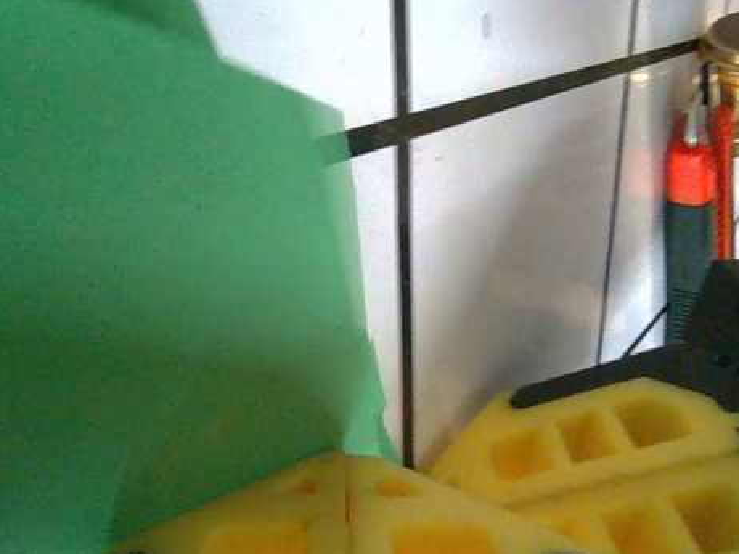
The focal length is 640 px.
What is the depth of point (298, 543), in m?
0.071
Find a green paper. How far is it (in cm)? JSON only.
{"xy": [92, 280], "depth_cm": 6.1}
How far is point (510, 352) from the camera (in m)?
0.144
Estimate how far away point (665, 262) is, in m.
0.235
